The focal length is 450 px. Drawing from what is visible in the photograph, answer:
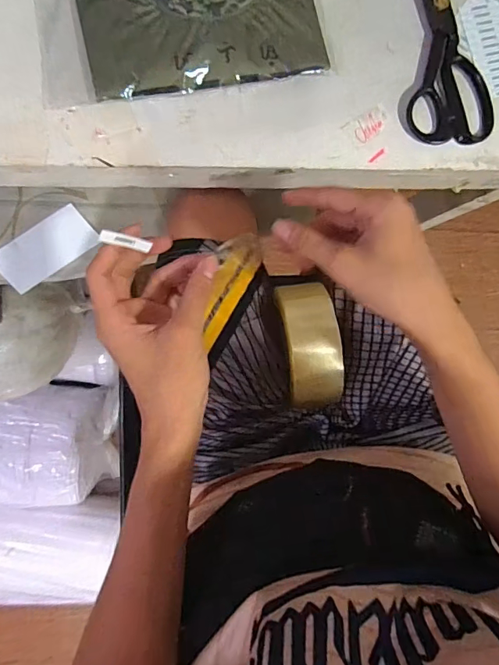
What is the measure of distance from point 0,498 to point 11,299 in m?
0.528

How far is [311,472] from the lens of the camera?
42.2cm

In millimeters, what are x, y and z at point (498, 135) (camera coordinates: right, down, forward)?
(233, -186, 404)

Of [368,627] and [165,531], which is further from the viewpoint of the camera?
[165,531]

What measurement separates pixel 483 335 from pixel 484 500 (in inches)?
45.20

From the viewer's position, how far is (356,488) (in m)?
0.416

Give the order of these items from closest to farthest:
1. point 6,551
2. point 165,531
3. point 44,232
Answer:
point 165,531
point 44,232
point 6,551

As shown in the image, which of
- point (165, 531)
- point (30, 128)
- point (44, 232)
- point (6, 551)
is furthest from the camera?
point (6, 551)

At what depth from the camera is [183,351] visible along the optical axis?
29.3cm

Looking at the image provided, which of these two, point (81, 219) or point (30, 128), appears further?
point (81, 219)

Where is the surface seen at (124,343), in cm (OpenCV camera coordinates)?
(-8.2, 0.6, 29.4)

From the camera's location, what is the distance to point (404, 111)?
0.397 meters

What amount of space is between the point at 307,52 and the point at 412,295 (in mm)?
246

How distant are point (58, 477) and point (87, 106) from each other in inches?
35.17

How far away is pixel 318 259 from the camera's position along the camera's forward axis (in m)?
0.304

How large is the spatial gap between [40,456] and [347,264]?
0.972 m

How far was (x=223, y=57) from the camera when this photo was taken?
1.186 ft

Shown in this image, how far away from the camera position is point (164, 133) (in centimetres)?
37.8

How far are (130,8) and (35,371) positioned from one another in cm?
69.9

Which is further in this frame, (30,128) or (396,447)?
(396,447)

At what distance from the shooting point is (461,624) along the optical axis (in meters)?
0.291

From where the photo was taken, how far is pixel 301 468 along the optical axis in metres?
0.423

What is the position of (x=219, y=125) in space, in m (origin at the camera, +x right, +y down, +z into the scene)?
(-0.028, -0.188, 0.387)
